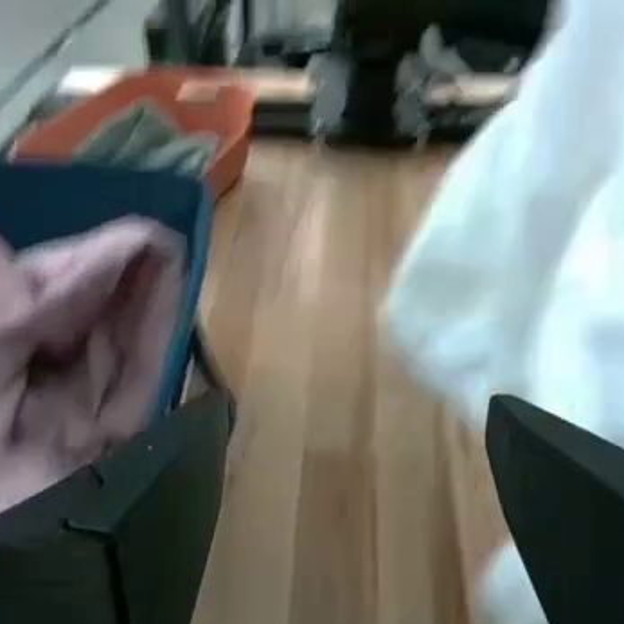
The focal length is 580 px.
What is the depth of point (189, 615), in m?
0.09
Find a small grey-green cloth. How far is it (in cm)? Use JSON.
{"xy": [135, 141], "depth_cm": 52.8}
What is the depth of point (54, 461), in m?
0.28
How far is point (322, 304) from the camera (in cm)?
45.4
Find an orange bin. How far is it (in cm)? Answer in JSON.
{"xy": [204, 99], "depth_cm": 59.0}
